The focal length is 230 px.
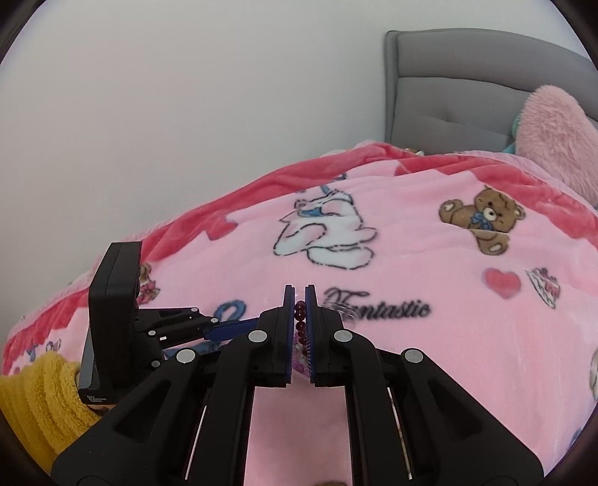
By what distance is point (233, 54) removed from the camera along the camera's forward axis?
1.791 ft

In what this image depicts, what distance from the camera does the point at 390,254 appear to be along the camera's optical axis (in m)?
0.377

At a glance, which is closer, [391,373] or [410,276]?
[391,373]

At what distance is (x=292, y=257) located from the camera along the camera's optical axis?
1.326ft

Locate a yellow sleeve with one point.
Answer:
(41, 404)

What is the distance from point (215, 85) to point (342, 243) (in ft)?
2.009

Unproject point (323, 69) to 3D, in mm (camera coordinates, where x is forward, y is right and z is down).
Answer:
(718, 102, -646)

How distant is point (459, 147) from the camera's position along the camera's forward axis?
676 millimetres

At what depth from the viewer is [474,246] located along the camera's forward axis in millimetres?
340

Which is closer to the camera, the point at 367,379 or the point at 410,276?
the point at 367,379

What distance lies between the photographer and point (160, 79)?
474mm

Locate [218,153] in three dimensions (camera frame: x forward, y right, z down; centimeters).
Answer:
(68.0, -25.6, -26.5)

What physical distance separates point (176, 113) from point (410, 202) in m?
0.695

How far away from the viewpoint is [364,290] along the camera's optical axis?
32.8 centimetres

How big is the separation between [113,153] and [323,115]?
2.495 ft

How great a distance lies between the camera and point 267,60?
606mm

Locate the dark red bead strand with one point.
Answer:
(300, 318)

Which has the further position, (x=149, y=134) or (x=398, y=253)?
(x=149, y=134)

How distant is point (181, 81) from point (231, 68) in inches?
6.50
